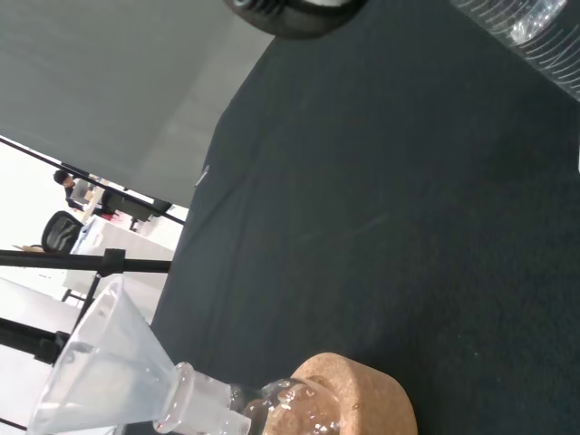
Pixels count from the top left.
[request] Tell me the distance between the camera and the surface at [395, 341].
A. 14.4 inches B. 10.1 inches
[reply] B.
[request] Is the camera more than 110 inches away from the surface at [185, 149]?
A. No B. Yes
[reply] A.
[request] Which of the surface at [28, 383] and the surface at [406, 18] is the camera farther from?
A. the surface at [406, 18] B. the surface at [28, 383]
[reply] B.
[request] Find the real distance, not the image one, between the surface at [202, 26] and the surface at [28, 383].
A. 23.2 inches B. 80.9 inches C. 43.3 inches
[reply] B.
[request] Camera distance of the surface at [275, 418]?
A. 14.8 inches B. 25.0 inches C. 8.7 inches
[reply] C.
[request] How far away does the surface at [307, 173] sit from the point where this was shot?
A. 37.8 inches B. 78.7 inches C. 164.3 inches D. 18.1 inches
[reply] D.
